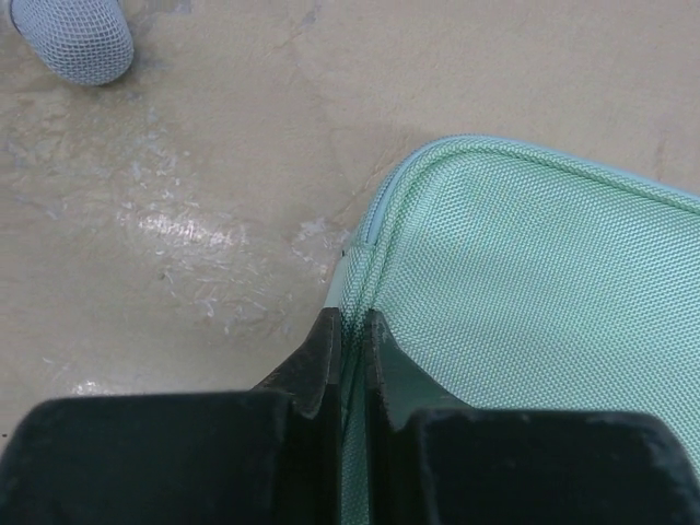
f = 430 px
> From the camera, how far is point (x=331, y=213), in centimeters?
23.4 cm
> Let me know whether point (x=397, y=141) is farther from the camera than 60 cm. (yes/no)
no
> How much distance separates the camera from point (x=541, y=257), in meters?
0.187 m
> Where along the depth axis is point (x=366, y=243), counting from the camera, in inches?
6.8 in
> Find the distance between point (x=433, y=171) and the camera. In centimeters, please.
18.3 cm
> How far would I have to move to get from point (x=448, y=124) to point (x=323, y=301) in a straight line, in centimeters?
12.3 cm
